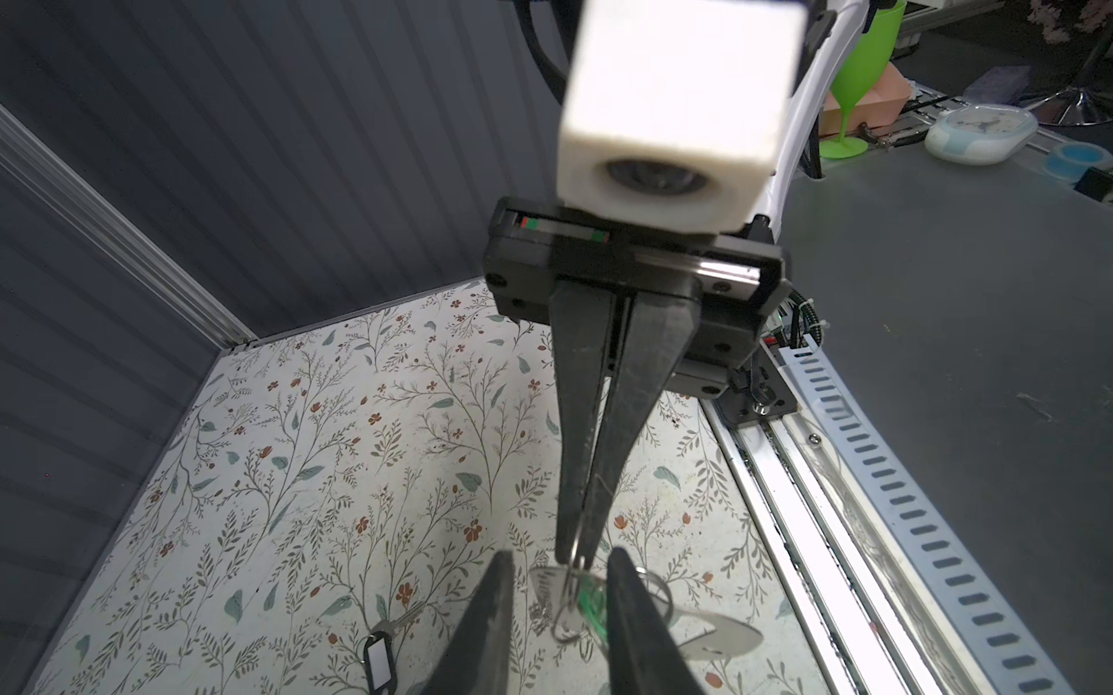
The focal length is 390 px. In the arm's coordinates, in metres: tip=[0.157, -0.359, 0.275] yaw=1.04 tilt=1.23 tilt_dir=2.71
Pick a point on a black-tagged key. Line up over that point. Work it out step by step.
Black-tagged key: at (383, 650)
Spot straight below the gripper: (651, 683)
Error right in the image ≈ -0.218 m
Error up in the image ≈ 0.025 m
Image right, in the arm's axes = (cos(yaw), sin(yaw)) = (cos(1.04), sin(1.04)) = (0.506, 0.862)
Image up, in the arm's axes = (-sin(yaw), cos(yaw)) = (-0.862, 0.506)
Move = error right × image right + error up × image up = -0.218 × (0.506, 0.862) + 0.025 × (-0.862, 0.506) = (-0.132, -0.175) m
New position = tip + move = (0.157, -0.359) + (-0.132, -0.175) = (0.025, -0.534) m
Length of the move = √((-0.132)² + (-0.175)²) = 0.219 m
Lined up to begin with (within 0.02 m)? 0.219 ≥ 0.02, so no
